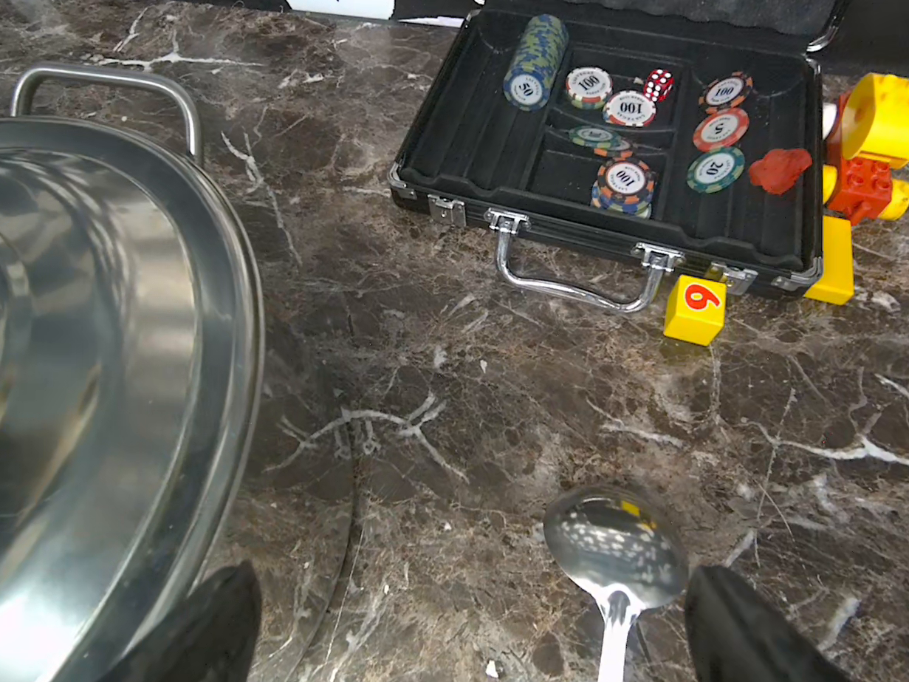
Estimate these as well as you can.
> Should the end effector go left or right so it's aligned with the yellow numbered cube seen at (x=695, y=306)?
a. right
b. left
a
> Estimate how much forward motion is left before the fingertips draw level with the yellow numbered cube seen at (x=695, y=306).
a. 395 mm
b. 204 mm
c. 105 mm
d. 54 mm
b
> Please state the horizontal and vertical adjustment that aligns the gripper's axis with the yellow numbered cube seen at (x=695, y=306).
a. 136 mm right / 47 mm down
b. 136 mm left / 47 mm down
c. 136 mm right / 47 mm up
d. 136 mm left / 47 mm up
a
